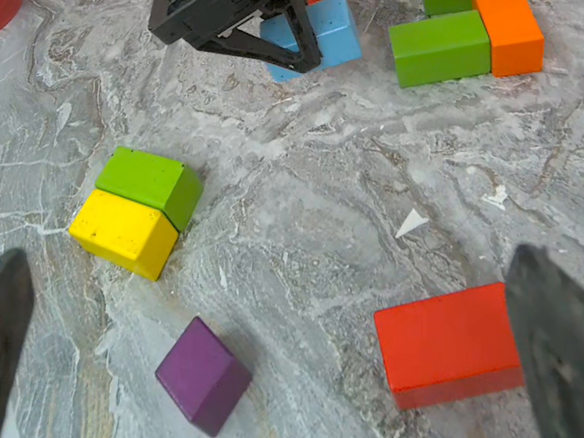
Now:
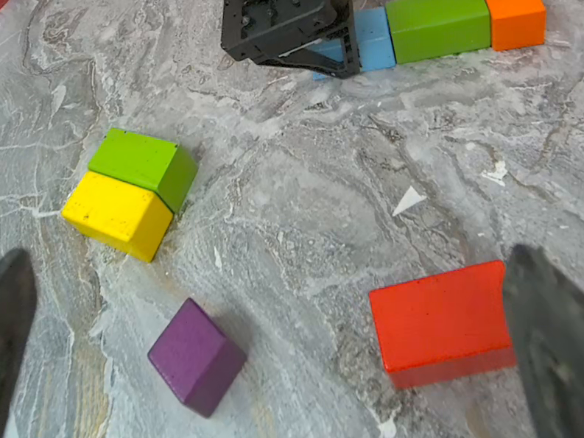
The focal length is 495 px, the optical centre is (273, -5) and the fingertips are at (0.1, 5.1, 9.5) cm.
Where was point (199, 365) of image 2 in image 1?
[206, 383]
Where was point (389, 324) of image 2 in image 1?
[393, 344]
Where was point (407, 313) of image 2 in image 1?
[411, 334]
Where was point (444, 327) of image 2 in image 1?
[447, 347]
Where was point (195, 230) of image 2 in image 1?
[200, 250]
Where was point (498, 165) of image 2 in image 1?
[499, 189]
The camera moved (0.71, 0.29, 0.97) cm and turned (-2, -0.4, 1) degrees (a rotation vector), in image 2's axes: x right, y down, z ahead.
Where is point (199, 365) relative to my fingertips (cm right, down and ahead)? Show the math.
In image 1: (206, 383)
Lens distortion: small
With the camera's turn undone = (206, 383) rotated by (2, 0.4, -1) degrees = (218, 357)
Shift in x = 218 - 199 = 19 px
Pixels from centre = 218 - 273 = -55 px
Depth = (focal length * move right - pixels from centre * move ahead) / shift = (495 * 0.71 - (-55) * 0.97) / 19 = (351.45 - (-53.35)) / 19 = 404.8 / 19 = 21.3 cm
Right of the camera ≈ -3.1 cm
Down from the camera ≈ 14.9 cm
From the fingertips = (right, down, depth) - fingertips = (-3.1, 14.9, 21.3) - (0.1, 5.1, 9.5) = (-3.2, 9.8, 11.8) cm
Between the fingers? no
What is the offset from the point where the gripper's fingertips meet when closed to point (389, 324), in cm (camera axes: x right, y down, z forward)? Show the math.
In image 1: (393, 344)
Lens distortion: small, but non-square pixels can throw off triangulation
Estimated depth ≈ 20.7 cm
Right of the camera ≈ 4.9 cm
Down from the camera ≈ 12.9 cm
From the fingertips = (right, down, depth) - fingertips = (4.9, 12.9, 20.7) - (0.1, 5.1, 9.5) = (4.8, 7.8, 11.2) cm
Between the fingers? no
